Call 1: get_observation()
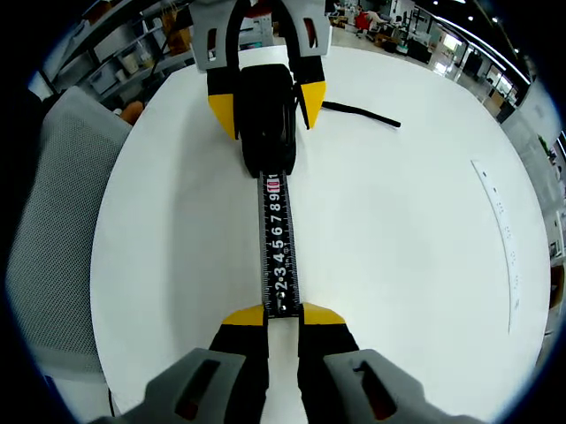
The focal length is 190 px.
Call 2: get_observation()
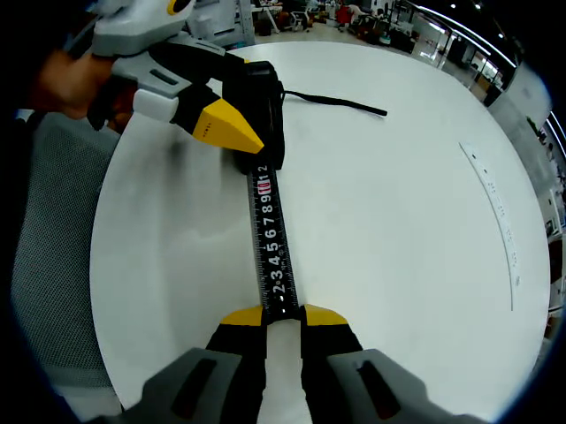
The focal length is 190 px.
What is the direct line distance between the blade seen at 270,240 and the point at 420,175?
17.7 cm.
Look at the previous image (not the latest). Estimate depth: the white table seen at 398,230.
14.1 cm.
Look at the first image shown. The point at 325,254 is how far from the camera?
13.7 cm.
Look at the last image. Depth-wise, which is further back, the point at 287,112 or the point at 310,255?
The point at 287,112.
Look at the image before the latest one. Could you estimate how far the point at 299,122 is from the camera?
19.4 cm.
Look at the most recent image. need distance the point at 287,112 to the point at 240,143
12.0 cm.
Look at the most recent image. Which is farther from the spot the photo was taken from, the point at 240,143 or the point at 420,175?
The point at 420,175.
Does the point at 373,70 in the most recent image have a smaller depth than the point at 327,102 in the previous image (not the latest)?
No.
